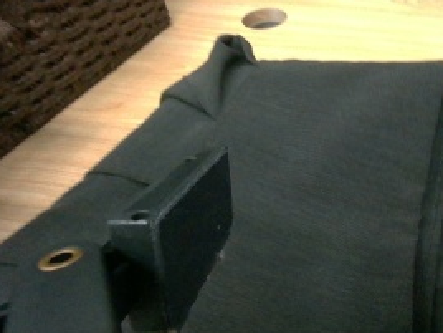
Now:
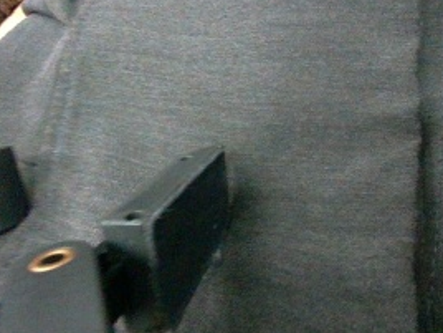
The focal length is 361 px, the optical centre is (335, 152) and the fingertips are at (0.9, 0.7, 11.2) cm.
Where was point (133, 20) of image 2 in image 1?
[260, 129]
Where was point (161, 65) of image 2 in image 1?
[275, 161]
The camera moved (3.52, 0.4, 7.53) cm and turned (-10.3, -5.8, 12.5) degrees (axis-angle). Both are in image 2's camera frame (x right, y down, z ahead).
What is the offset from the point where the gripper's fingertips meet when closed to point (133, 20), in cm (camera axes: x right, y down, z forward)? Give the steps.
Same point in image 1: (260, 129)
Lens distortion: small
Corrected for the turn = (260, 129) rotated by (10.3, 5.8, -12.5) degrees = (286, 77)
Shift in x = 286 - 133 = 153 px
Pixels from centre = 286 - 335 = -49 px
Depth = (focal length * move right - pixels from centre * move ahead) / shift = (361 * 3.52 - (-49) * 7.53) / 153 = (1270.72 - (-368.97)) / 153 = 1639.69 / 153 = 10.7 cm
Right of the camera = (x - centre x) * depth / focal length = (133 - 335) * 10.7 / 361 = -6.0 cm
Down from the camera = (y - centre y) * depth / focal length = (20 - 152) * 10.7 / 361 = -3.9 cm
From the fingertips = (right, down, depth) - fingertips = (-6.0, -3.9, 10.7) - (0.9, 0.7, 11.2) = (-6.9, -4.6, -0.5) cm
Between the fingers? no
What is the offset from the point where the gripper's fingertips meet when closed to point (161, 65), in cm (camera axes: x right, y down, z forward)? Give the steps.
Same point in image 1: (275, 161)
Lens distortion: small
Corrected for the turn = (275, 161) rotated by (10.3, 5.8, -12.5) degrees = (308, 105)
Shift in x = 308 - 161 = 147 px
Pixels from centre = 308 - 335 = -27 px
Depth = (focal length * move right - pixels from centre * move ahead) / shift = (361 * 3.52 - (-27) * 7.53) / 147 = (1270.72 - (-203.31)) / 147 = 1474.03 / 147 = 10.0 cm
Right of the camera = (x - centre x) * depth / focal length = (161 - 335) * 10.0 / 361 = -4.8 cm
Down from the camera = (y - centre y) * depth / focal length = (65 - 152) * 10.0 / 361 = -2.4 cm
From the fingertips = (right, down, depth) - fingertips = (-4.8, -2.4, 10.0) - (0.9, 0.7, 11.2) = (-5.7, -3.1, -1.2) cm
Between the fingers? no
